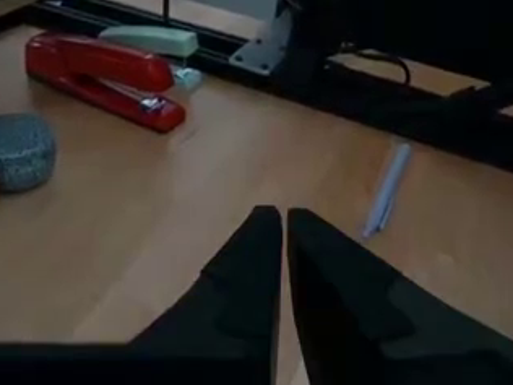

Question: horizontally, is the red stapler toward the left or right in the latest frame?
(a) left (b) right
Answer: a

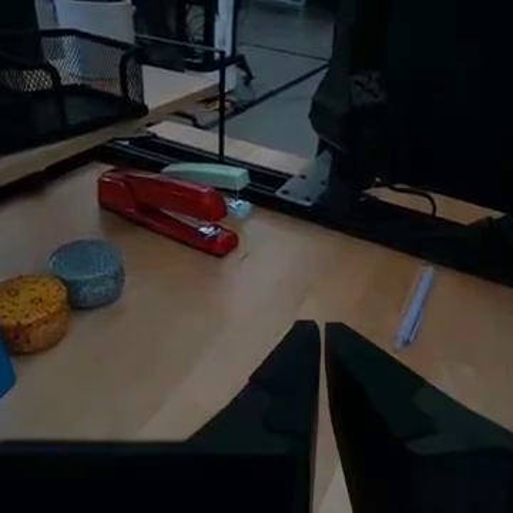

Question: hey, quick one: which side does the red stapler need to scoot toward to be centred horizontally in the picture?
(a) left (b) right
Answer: b

